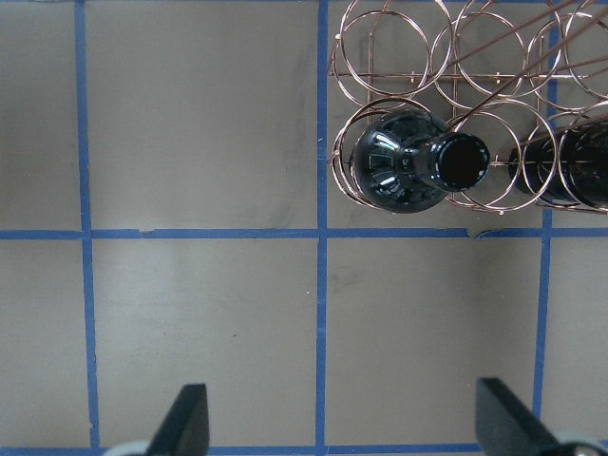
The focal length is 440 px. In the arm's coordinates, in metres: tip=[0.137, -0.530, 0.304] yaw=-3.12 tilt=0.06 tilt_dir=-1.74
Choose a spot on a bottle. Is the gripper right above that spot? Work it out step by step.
Bottle: pixel (408, 161)
Going straight down, the gripper lands at: (315, 273)
Error right in the picture ≈ 0.051 m
Error up in the picture ≈ 0.094 m
Picture right, in the arm's axes = (cos(yaw), sin(yaw)) = (cos(-3.12), sin(-3.12)) = (-1.000, -0.022)
Picture up, in the arm's axes = (-sin(yaw), cos(yaw)) = (0.022, -1.000)
Move = error right × picture right + error up × picture up = 0.051 × (-1.000, -0.022) + 0.094 × (0.022, -1.000) = (-0.049, -0.095) m
New position = tip + move = (0.137, -0.530) + (-0.049, -0.095) = (0.088, -0.625) m
Length of the move = √((-0.049)² + (-0.095)²) = 0.107 m
Lined up (within 0.02 m)? 0.107 ≥ 0.02, so no
